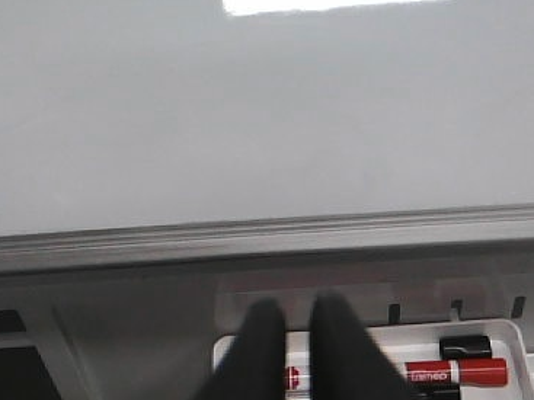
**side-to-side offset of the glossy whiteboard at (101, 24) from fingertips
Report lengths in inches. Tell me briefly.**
Probably 3.6 in to the left.

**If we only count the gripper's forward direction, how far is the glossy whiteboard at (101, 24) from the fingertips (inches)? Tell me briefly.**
About 9.4 in.

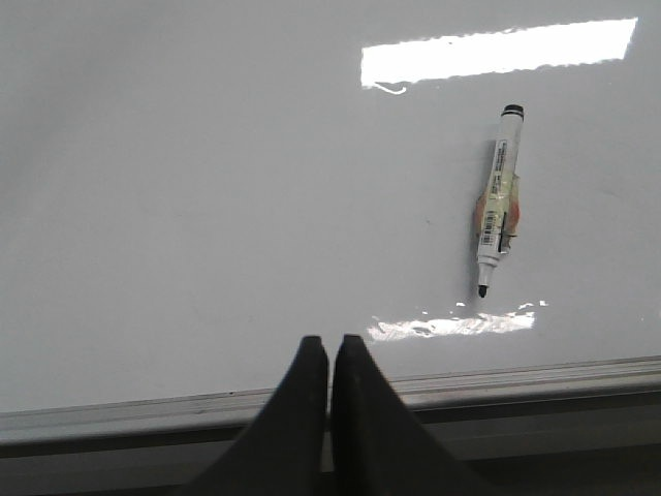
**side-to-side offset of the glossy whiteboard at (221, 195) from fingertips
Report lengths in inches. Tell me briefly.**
Probably 3.0 in to the left.

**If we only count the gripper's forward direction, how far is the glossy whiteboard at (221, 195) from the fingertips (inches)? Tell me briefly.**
About 10.1 in.

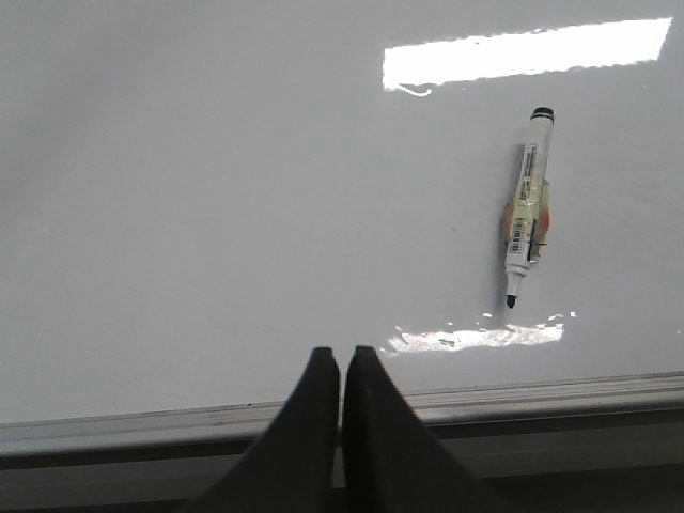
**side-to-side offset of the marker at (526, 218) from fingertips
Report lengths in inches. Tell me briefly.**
Probably 4.7 in to the right.

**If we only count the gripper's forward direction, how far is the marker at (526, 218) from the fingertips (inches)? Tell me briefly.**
About 8.7 in.

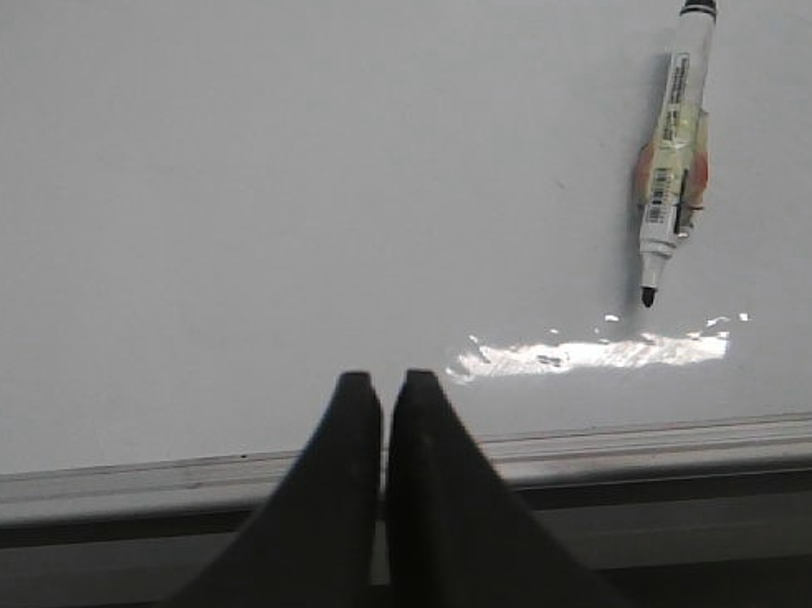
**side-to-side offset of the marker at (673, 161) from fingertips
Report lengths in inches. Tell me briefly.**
Probably 4.8 in to the right.

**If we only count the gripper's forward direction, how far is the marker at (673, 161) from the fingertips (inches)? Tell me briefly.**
About 8.8 in.

